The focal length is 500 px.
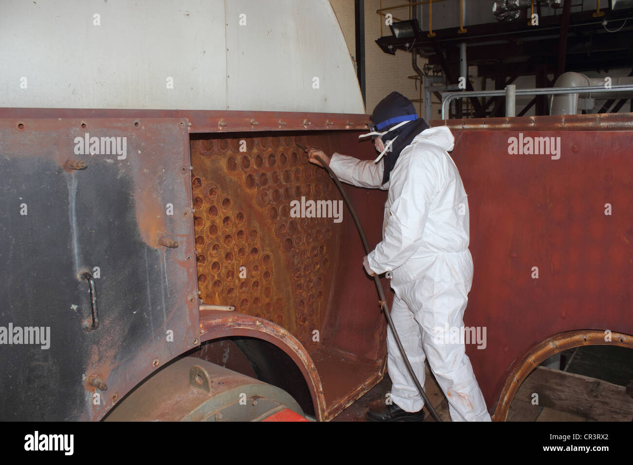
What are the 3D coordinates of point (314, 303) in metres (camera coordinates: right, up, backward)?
(-0.01, -0.41, -2.93)

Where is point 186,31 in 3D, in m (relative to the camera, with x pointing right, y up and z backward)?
(-0.44, 0.68, -1.70)

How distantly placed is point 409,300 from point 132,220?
1.72 meters

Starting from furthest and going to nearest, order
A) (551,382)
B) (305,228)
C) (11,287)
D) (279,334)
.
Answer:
(551,382) > (305,228) > (279,334) > (11,287)

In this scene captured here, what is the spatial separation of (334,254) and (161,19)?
1.76 meters

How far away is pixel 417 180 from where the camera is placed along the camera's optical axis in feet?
8.05

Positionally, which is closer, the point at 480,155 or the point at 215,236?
the point at 215,236

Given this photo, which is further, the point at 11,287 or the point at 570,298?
the point at 570,298

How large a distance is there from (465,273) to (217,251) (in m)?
1.26

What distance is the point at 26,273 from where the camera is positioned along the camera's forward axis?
1172 mm

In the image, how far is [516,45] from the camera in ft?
26.1

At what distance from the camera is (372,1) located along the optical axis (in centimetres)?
1070

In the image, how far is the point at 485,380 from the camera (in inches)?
107

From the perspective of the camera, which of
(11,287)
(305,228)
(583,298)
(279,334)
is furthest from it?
(305,228)

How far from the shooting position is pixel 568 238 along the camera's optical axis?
236 centimetres

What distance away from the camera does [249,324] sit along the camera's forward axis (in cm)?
180

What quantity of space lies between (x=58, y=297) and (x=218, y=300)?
3.46ft

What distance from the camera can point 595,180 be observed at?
2268 mm

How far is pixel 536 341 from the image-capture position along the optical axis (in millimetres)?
2514

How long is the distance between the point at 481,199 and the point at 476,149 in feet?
0.86

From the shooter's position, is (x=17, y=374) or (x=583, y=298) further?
(x=583, y=298)

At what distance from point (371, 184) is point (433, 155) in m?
0.46

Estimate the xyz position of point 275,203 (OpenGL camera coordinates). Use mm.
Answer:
(-205, 146, -2535)
